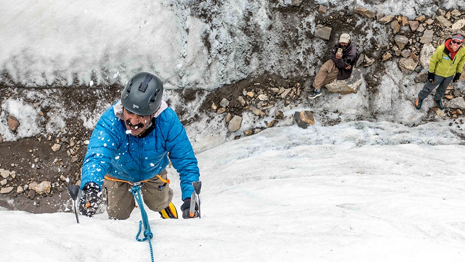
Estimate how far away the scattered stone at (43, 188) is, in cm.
617.6
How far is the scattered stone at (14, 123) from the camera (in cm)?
631.6
